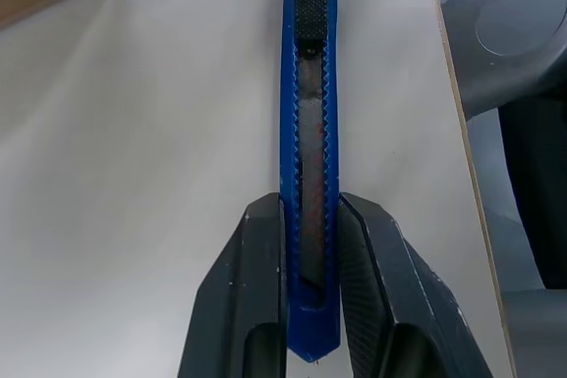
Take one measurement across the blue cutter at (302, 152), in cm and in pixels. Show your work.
Actual size ≈ 1.4 cm
Opposite edges: (280, 153), (337, 152)
Apparent size = √((337 − 280)² + (153 − 152)²) = 57 px
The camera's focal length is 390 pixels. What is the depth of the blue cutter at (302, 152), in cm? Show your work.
Distance from the camera = focal length × actual size / apparent size = 390 × 1.4 / 57 = 9.6 cm
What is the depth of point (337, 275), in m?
0.090
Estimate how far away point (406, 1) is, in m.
0.115
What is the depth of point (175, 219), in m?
0.107
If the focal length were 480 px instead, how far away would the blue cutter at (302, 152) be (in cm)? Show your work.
Distance from the camera = focal length × actual size / apparent size = 480 × 1.4 / 57 = 11.8 cm
